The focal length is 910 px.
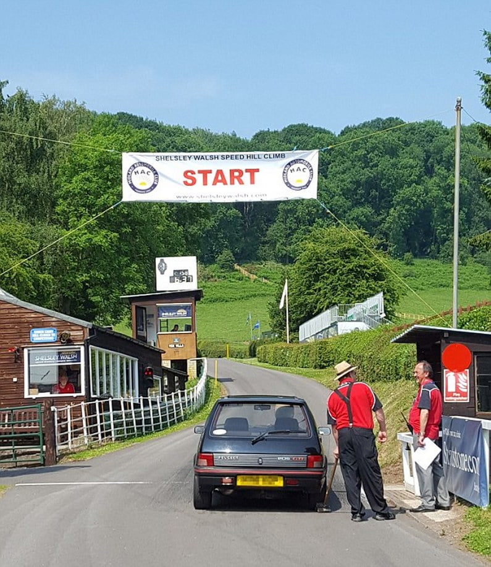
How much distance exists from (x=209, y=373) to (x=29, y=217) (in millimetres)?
14255

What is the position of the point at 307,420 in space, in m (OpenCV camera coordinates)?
(0.81, 1.79, 11.98)

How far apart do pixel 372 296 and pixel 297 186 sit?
48.0 metres

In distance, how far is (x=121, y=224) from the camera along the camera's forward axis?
179 feet

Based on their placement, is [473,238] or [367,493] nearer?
[367,493]

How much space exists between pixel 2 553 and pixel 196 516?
2.80 metres

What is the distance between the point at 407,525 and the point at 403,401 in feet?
45.7

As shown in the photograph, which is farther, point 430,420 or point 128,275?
point 128,275

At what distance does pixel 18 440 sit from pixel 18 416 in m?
1.99

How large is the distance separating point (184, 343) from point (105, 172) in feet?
36.5

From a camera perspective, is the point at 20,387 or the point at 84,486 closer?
the point at 84,486

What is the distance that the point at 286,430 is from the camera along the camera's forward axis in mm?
11758

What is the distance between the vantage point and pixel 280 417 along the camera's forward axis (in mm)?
11977

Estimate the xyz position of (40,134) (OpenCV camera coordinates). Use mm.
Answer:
(-11854, -8622, 52875)

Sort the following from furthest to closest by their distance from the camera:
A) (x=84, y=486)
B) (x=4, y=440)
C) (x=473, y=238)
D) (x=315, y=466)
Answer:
(x=473, y=238) > (x=4, y=440) > (x=84, y=486) > (x=315, y=466)

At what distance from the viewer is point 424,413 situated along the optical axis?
36.7ft

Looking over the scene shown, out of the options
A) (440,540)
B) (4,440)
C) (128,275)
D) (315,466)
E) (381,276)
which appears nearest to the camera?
(440,540)

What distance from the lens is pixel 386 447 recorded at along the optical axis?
738 inches

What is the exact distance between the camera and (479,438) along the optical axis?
415 inches

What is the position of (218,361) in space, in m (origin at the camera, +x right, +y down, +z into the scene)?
(-2.03, 5.94, 70.06)

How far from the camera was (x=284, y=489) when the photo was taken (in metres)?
11.2

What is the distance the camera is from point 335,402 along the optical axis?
35.8ft

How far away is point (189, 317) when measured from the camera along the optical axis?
49.6 meters
